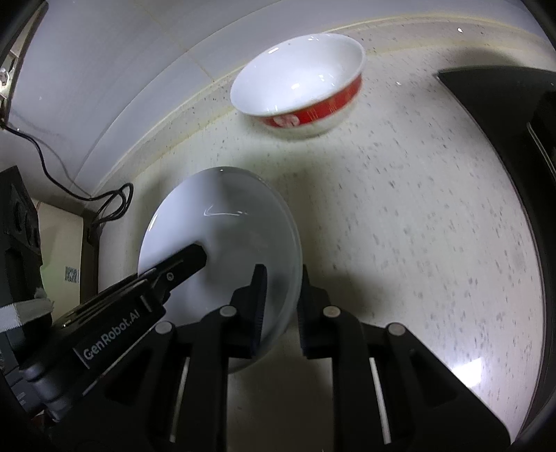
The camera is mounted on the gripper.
- For the point at (252, 79) and the point at (276, 385), how much farther from the camera is the first in metres? No need to be exact. Answer in JSON.
- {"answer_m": 0.04}
- Which has the lower depth value, the point at (430, 245) or the point at (374, 90)? Answer in JSON.
- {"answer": "point at (430, 245)"}
- please estimate depth for the point at (103, 284)
In metres, please. No need to be exact. Answer in JSON.
- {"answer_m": 0.25}
